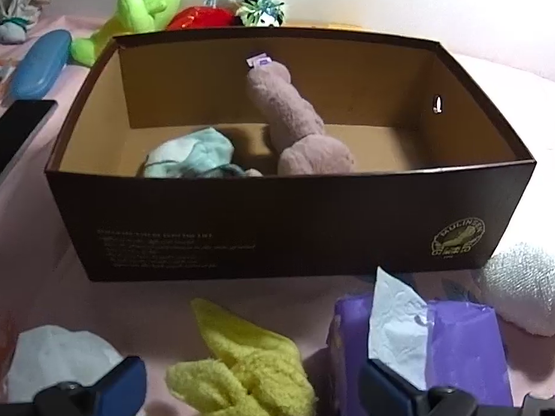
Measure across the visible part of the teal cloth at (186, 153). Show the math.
Physical size ≈ 7.2 cm
Opposite edges: (148, 155), (233, 151)
Apparent size = √((233 − 148)² + (155 − 151)²) = 85 px
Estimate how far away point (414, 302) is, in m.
0.230
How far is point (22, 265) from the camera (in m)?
0.376
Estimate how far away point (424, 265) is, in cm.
32.6
